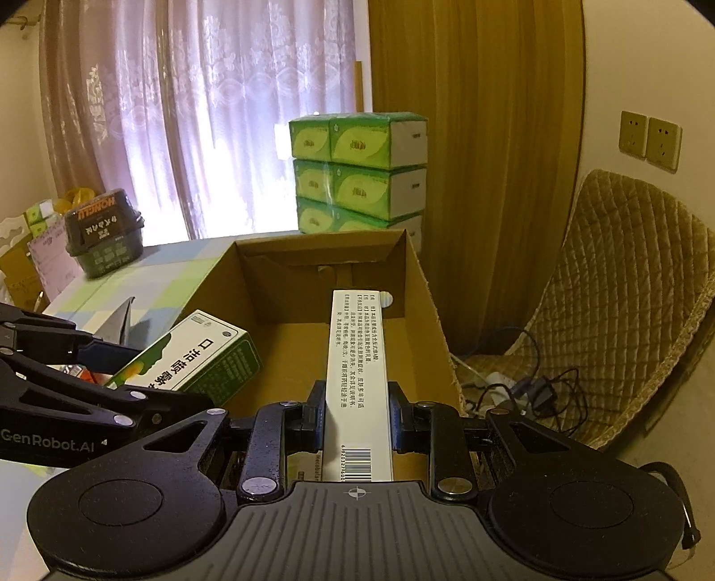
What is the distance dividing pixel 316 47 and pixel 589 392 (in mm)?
1542

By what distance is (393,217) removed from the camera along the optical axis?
513mm

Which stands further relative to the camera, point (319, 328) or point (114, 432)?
point (319, 328)

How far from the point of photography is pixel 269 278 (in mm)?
413

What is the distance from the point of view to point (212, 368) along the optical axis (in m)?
0.160

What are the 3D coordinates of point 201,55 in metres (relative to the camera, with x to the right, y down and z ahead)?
(-0.697, -1.150, 1.070)

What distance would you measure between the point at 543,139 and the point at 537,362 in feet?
1.745

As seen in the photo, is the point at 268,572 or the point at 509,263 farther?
the point at 509,263

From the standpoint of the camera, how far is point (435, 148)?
0.630 meters

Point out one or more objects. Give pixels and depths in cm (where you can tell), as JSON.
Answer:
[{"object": "quilted chair", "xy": [626, 304], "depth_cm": 45.5}, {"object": "lace curtain", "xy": [201, 112]}, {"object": "long white ointment carton", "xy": [356, 376], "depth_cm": 12.9}]

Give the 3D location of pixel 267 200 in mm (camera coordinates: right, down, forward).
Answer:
(-435, -531, 1544)

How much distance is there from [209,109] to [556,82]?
1395 millimetres

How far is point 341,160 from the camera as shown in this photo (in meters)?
0.525

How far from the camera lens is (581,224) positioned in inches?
22.92

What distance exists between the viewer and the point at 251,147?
1384 millimetres

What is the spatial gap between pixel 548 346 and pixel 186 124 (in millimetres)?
1661

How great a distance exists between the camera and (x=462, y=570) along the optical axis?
1.42 inches

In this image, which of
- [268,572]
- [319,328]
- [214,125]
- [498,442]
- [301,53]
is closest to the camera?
[268,572]
